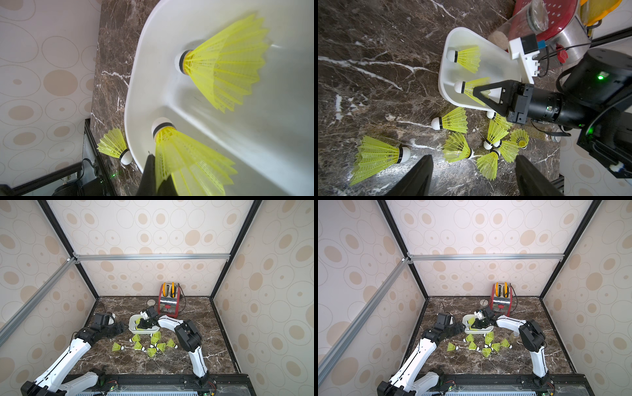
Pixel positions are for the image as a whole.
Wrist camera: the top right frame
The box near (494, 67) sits 31.8 centimeters from the gripper's fingertips.
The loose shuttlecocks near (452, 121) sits 15.6 centimeters from the gripper's fingertips.
